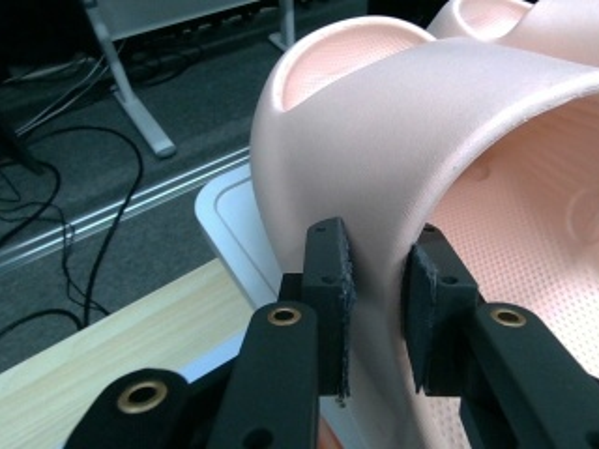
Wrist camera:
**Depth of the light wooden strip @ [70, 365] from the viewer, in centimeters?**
Estimated at 35.6 cm.

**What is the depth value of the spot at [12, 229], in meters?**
Roughly 1.278 m.

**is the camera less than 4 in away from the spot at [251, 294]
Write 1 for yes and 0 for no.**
0

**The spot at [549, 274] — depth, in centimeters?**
The camera is 16.4 cm from the spot at [549, 274].

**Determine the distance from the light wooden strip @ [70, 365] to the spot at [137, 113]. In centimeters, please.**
I'd say 136.7 cm.

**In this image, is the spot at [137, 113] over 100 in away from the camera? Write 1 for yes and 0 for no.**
0

